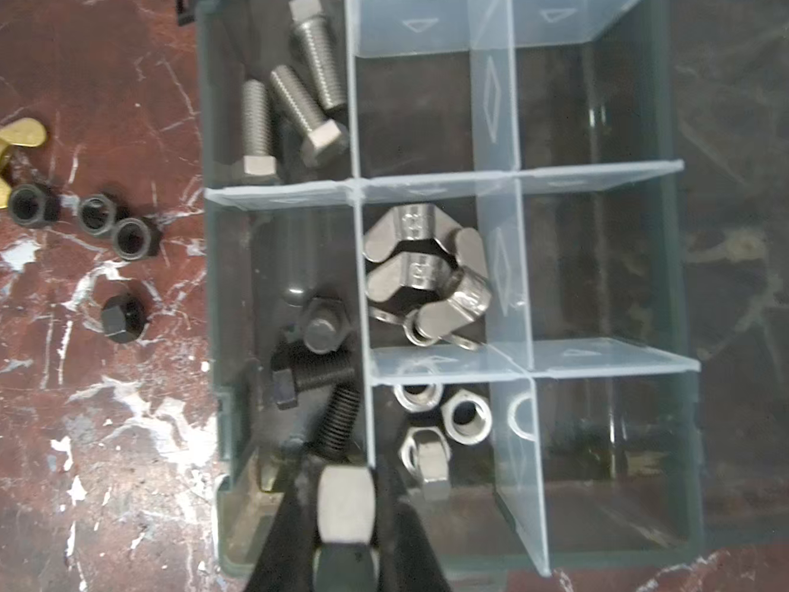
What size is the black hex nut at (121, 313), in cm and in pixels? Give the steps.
Actual size ≈ 2.3 cm
Edge pixels: (117, 295), (129, 342)
Size in the image = √((129 - 117)² + (342 - 295)²) = 49 px
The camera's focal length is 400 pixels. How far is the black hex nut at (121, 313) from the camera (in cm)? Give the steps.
Distance = focal length · actual size / size in the image = 400 · 2.3 / 49 = 18.8 cm
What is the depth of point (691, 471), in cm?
16.3
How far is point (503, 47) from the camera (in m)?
0.163
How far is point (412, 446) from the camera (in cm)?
19.1
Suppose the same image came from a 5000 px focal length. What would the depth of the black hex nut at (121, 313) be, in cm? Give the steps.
Distance = focal length · actual size / size in the image = 5000 · 2.3 / 49 = 234.7 cm
